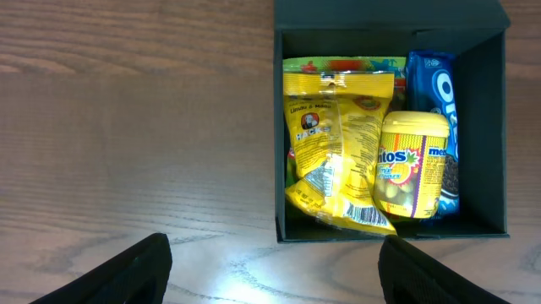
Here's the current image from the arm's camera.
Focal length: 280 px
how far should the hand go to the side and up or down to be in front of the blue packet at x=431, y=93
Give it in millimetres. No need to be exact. Right 158 mm, then up 6 mm
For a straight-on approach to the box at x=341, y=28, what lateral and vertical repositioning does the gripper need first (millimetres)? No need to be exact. Right 58 mm, then up 65 mm
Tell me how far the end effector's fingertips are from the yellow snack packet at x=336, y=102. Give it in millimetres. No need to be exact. About 196 mm
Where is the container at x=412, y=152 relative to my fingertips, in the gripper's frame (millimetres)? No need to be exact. Right 119 mm, then down 30 mm, then forward 139 mm
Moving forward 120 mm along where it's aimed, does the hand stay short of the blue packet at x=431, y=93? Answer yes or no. Yes
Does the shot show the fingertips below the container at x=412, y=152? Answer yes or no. Yes
